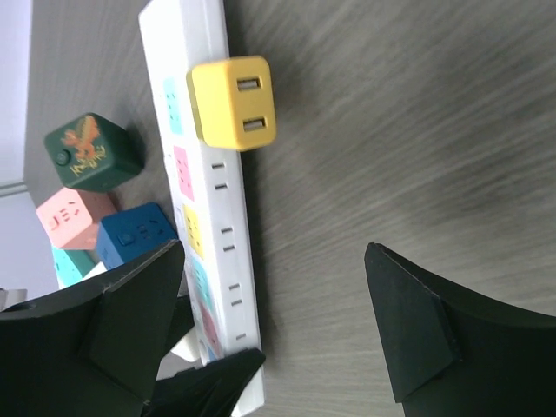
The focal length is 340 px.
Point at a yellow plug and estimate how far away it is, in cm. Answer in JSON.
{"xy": [230, 90], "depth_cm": 15.4}
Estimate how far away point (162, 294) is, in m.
0.123
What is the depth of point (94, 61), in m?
0.357
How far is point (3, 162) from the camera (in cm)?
73.1
